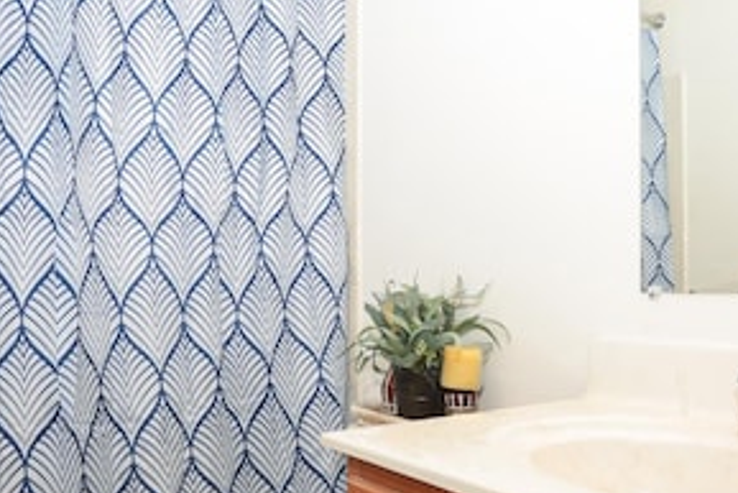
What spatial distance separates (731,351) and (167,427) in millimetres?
1121

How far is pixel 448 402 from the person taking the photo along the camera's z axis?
4.80 feet

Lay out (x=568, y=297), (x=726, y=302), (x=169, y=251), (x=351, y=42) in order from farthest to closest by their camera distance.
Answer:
(x=351, y=42) > (x=169, y=251) > (x=568, y=297) > (x=726, y=302)

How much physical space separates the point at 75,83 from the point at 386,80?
0.72 m

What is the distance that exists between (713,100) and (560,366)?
521mm

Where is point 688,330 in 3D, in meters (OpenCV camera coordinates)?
(0.50, 0.13, 1.19)

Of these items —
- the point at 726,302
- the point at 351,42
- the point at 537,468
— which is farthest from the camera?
the point at 351,42

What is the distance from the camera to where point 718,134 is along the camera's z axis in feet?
3.94

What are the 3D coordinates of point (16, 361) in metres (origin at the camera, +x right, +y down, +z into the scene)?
(-0.69, 0.23, 1.48)

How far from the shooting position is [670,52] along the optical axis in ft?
4.14

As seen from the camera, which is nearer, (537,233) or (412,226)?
(537,233)

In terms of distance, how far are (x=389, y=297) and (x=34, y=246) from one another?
72 centimetres

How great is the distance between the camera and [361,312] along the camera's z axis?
1943 mm

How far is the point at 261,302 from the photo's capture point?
1747 millimetres

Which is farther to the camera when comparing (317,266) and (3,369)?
(317,266)

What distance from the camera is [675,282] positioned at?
122 centimetres

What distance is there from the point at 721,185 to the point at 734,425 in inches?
14.6

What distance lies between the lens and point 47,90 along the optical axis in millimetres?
1540

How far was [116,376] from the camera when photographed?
5.16ft

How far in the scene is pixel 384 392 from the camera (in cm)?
159

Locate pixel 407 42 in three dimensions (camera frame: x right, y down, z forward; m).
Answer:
(0.09, -0.47, 1.81)

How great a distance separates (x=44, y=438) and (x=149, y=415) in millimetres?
210

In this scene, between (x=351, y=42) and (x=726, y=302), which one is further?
(x=351, y=42)
